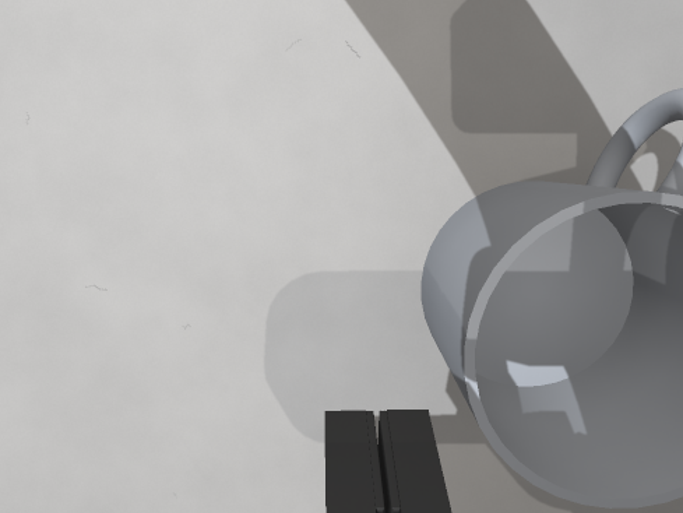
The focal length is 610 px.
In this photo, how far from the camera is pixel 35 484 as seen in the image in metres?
0.27

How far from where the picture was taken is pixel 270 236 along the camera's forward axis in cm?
25.6

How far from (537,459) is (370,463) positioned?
0.336 feet

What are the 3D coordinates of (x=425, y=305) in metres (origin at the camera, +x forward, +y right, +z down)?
(0.248, 0.034, 0.020)

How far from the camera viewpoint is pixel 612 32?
244mm

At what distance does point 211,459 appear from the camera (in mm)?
271

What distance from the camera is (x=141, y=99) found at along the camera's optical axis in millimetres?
247

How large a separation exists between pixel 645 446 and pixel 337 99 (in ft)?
0.55

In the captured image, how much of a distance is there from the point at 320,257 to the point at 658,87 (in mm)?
152

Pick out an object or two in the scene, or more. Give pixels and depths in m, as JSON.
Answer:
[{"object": "mug", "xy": [611, 322], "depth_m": 0.258}]

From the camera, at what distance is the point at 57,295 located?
0.26 meters

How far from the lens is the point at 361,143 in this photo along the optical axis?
0.25 metres

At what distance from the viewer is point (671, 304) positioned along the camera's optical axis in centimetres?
22.6

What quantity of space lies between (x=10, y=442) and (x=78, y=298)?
0.08m

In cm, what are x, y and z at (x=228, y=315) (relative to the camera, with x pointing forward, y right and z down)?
(26.1, -4.9, 2.5)
